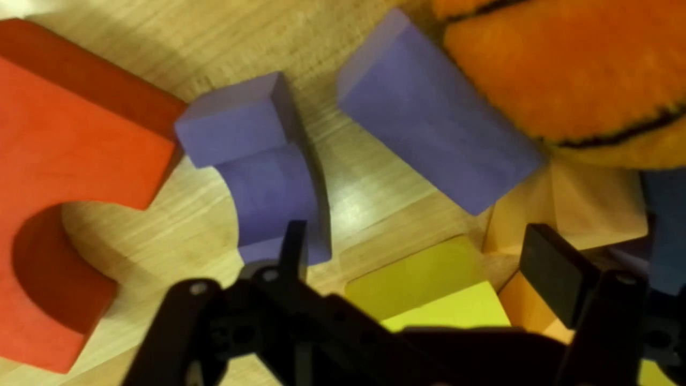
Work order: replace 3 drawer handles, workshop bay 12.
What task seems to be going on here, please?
Picking up or sorting toy blocks.
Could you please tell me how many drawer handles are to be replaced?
3 drawer handles.
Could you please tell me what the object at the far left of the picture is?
It is a red block with a curved cut-out.
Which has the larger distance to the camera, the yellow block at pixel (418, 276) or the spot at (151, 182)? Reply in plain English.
Of the yellow block at pixel (418, 276) and the spot at (151, 182), the more remote from the camera is the yellow block at pixel (418, 276).
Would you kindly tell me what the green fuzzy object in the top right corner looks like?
It's actually orange, with black stripes.
